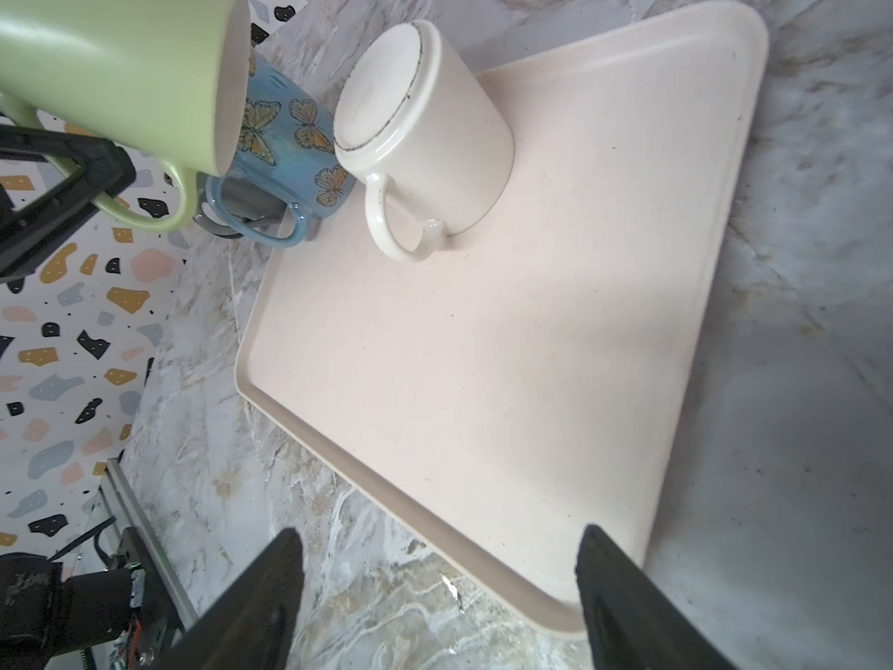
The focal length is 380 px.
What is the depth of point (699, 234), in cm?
16.0
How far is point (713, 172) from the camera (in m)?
0.16
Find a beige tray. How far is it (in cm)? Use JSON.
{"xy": [479, 378], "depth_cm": 21.2}
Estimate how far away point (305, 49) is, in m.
0.52
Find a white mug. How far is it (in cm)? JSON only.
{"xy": [423, 140], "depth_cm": 19.1}
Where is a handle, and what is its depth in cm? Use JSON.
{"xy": [379, 182], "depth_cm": 20.1}
